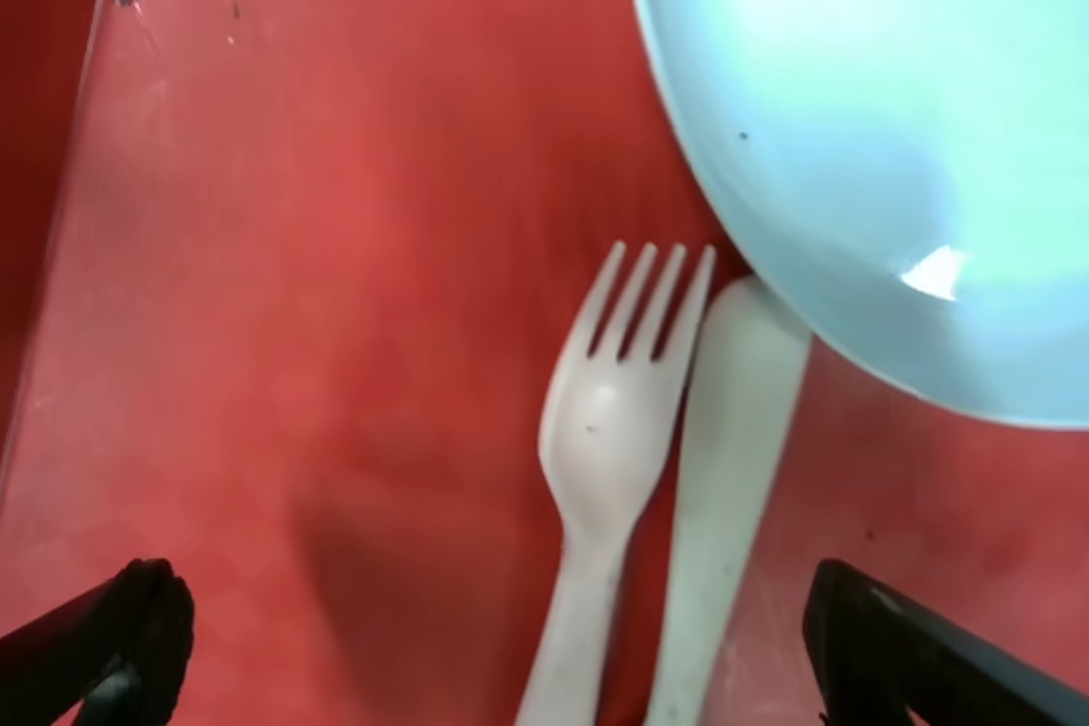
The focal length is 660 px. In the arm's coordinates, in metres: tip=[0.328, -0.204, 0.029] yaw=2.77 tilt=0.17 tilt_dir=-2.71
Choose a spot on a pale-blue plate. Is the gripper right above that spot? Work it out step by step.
Pale-blue plate: pixel (902, 182)
Spot straight below the gripper: (472, 471)
Offset right in the image ≈ 0.078 m
Offset up in the image ≈ 0.057 m
Image right, in the arm's axes = (cos(yaw), sin(yaw)) = (cos(2.77), sin(2.77)) = (-0.932, 0.363)
Image up, in the arm's axes = (-sin(yaw), cos(yaw)) = (-0.363, -0.932)
Move = offset right × image right + offset up × image up = 0.078 × (-0.932, 0.363) + 0.057 × (-0.363, -0.932) = (-0.093, -0.025) m
New position = tip + move = (0.328, -0.204) + (-0.093, -0.025) = (0.235, -0.229) m
Length of the move = √((-0.093)² + (-0.025)²) = 0.096 m
Lined up (within 0.02 m)? 0.096 ≥ 0.02, so no
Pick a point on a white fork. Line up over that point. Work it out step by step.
White fork: pixel (610, 444)
Spot straight below the gripper: (472, 471)
Offset right in the image ≈ 0.026 m
Offset up in the image ≈ 0.008 m
Image right, in the arm's axes = (cos(yaw), sin(yaw)) = (cos(2.77), sin(2.77)) = (-0.932, 0.363)
Image up, in the arm's axes = (-sin(yaw), cos(yaw)) = (-0.363, -0.932)
Move = offset right × image right + offset up × image up = 0.026 × (-0.932, 0.363) + 0.008 × (-0.363, -0.932) = (-0.027, 0.002) m
New position = tip + move = (0.328, -0.204) + (-0.027, 0.002) = (0.301, -0.202) m
Length of the move = √((-0.027)² + 0.002²) = 0.027 m
Already lined up (within 0.02 m)? 0.027 ≥ 0.02, so no
